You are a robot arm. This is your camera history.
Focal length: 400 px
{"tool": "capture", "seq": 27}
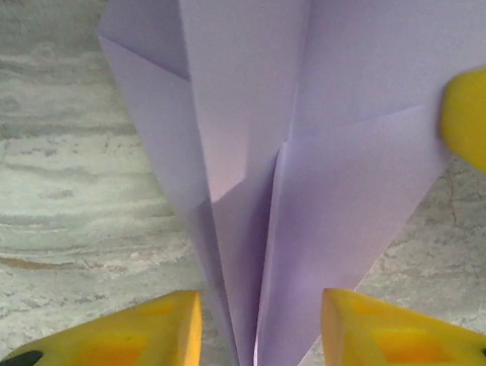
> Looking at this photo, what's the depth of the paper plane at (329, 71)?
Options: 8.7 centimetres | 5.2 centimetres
8.7 centimetres
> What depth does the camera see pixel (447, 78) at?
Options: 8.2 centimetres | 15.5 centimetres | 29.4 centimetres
8.2 centimetres
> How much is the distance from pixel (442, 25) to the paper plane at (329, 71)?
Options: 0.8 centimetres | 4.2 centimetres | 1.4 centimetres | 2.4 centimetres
2.4 centimetres
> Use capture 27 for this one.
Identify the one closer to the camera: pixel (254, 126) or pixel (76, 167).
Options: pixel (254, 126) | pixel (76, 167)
pixel (254, 126)
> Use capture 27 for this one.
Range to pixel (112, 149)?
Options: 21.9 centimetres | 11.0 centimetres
11.0 centimetres
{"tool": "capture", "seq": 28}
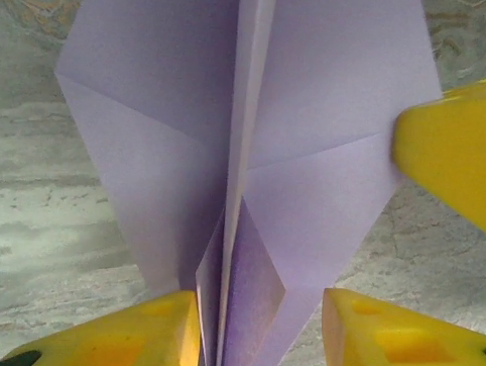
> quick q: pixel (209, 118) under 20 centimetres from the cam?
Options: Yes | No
Yes
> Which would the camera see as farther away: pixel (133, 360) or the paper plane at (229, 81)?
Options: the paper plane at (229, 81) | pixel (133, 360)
the paper plane at (229, 81)
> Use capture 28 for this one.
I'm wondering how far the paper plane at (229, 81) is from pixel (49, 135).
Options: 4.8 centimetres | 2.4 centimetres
4.8 centimetres
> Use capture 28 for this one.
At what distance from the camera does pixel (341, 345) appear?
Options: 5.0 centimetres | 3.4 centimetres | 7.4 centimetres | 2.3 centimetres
7.4 centimetres
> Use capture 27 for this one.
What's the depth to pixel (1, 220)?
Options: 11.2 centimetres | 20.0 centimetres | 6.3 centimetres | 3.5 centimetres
11.2 centimetres
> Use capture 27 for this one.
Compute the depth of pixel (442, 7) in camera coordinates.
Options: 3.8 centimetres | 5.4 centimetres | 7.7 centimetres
7.7 centimetres
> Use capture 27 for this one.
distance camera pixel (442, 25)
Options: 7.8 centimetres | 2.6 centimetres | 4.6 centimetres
7.8 centimetres
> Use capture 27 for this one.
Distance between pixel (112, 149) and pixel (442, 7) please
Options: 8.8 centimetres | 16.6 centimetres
8.8 centimetres
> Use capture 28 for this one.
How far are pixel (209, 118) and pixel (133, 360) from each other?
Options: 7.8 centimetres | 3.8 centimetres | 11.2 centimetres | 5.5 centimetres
5.5 centimetres
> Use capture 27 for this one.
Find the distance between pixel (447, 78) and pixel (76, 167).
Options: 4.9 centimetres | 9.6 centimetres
9.6 centimetres
